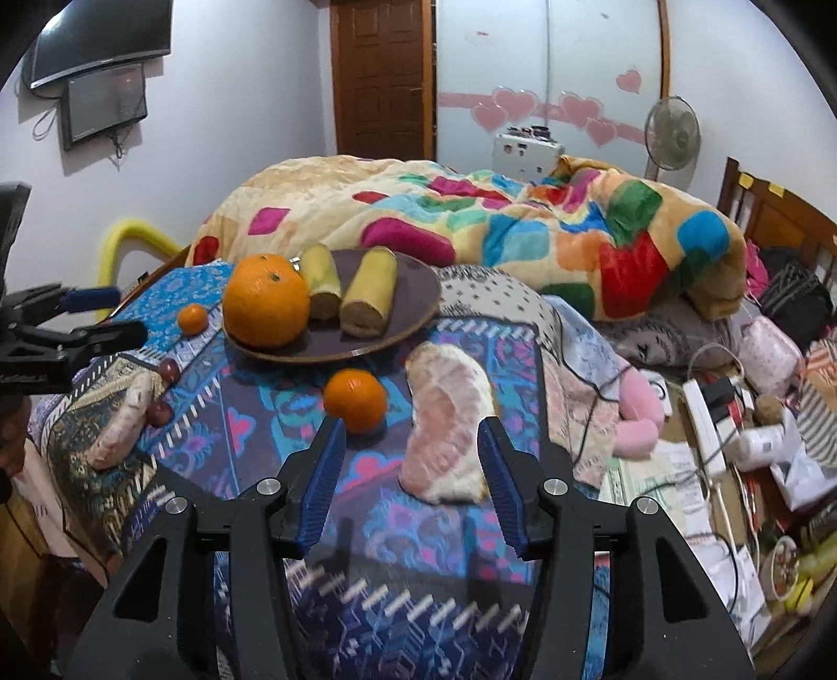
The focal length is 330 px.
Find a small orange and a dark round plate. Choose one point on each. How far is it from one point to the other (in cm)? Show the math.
Small orange: pixel (353, 395), depth ~ 16.9 cm
Dark round plate: pixel (324, 343), depth ~ 23.7 cm
Gap across the image ~ 4.4 cm
Depth gap = 23.7 - 16.9 = 6.8 cm
Distance = sqrt(gap across the image**2 + depth gap**2) = sqrt(4.4**2 + 6.8**2) = 8.1 cm
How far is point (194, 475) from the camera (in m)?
0.15
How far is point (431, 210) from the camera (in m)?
0.64
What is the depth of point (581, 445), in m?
0.34
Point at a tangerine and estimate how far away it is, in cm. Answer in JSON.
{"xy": [266, 301], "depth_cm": 19.8}
